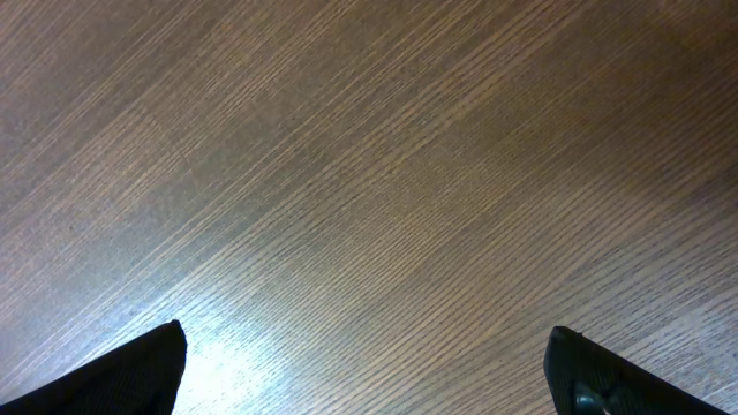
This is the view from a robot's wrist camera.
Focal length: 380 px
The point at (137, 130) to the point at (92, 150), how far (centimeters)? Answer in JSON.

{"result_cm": 3.9}

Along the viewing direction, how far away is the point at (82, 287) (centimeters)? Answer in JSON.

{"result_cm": 26.0}

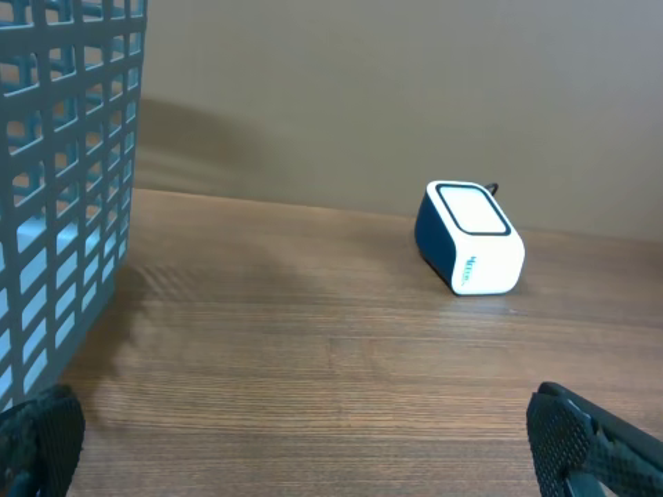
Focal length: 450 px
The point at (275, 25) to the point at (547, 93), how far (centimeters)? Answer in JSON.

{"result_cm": 36.6}

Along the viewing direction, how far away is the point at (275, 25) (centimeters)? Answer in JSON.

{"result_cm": 52.0}

